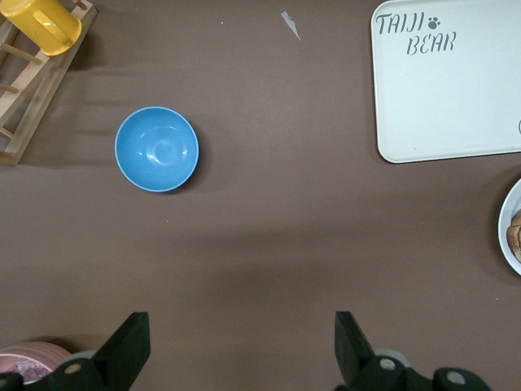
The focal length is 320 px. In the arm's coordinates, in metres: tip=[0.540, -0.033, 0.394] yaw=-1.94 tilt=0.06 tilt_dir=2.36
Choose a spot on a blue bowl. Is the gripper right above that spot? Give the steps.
Blue bowl: at (156, 146)
Where the gripper would land: (262, 202)
Offset right in the image ~ -0.178 m
Offset up in the image ~ 0.102 m
Image right, in the arm's axes = (cos(yaw), sin(yaw)) = (cos(-1.94), sin(-1.94)) = (-0.361, -0.933)
Image up, in the arm's axes = (-sin(yaw), cos(yaw)) = (0.933, -0.361)
Move = offset right * image right + offset up * image up = -0.178 * (-0.361, -0.933) + 0.102 * (0.933, -0.361) = (0.159, 0.129) m
Target = tip + move = (0.540, -0.033) + (0.159, 0.129) = (0.699, 0.096) m
Length of the move = sqrt(0.159**2 + 0.129**2) = 0.205 m
Lined up (within 0.02 m)? 0.205 >= 0.02, so no
